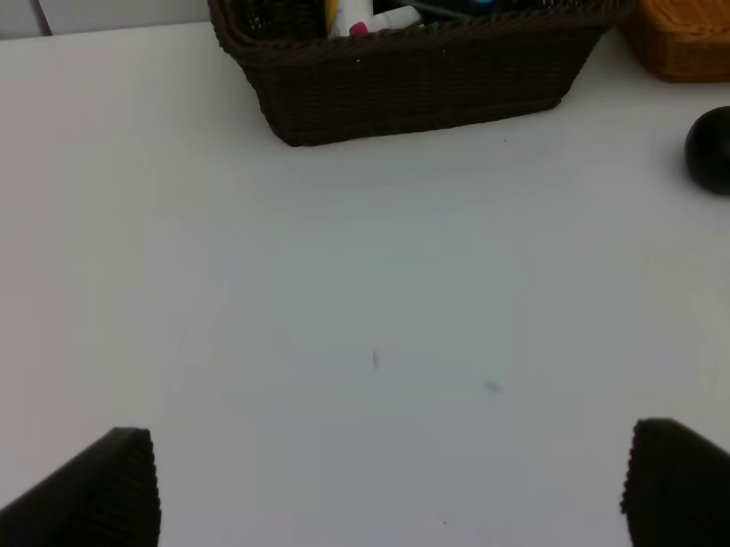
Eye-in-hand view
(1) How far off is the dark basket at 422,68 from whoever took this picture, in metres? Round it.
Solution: About 0.49 metres.
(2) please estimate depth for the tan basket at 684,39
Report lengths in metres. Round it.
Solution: 0.55 metres from the camera.
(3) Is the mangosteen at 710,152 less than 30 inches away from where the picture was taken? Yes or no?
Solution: Yes.
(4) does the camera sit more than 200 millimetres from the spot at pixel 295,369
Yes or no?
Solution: Yes.
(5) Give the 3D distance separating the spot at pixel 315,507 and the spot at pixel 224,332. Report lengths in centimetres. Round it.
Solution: Just about 13 centimetres.
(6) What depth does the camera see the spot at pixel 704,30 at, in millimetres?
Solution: Approximately 551 millimetres.
